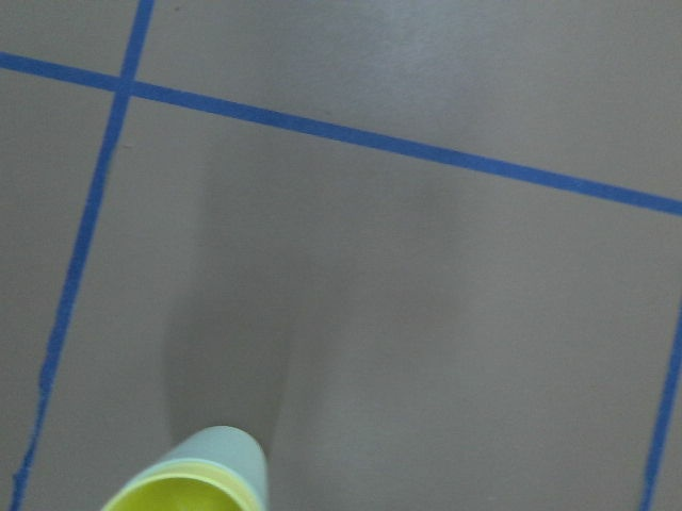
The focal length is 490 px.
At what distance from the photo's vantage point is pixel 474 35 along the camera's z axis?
325 mm

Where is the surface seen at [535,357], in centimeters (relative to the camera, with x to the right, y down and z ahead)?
(12.7, 6.7, 32.0)

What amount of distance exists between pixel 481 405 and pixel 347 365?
0.296 ft

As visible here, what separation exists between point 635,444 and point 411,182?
0.23 meters

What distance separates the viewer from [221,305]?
0.31 meters

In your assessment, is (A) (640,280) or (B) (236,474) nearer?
(B) (236,474)

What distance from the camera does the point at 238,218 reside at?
31.6 cm

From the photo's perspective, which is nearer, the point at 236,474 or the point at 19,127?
the point at 236,474

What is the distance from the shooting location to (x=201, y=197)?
31.6cm

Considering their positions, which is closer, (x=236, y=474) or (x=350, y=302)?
(x=236, y=474)

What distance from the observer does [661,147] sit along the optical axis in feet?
1.07

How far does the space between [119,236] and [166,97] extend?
3.73 inches

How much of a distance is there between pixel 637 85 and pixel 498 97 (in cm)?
9.5

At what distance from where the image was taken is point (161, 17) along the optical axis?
318 mm

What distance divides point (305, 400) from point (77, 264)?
0.17 metres

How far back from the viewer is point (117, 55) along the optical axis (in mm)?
317

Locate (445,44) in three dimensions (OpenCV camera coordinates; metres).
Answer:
(0.069, -0.138, 0.324)

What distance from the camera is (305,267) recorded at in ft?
1.04

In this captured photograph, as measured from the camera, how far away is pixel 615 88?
32.7 centimetres

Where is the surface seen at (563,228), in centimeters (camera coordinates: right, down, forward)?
(14.6, -1.7, 32.3)

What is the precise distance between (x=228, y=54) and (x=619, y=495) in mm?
384
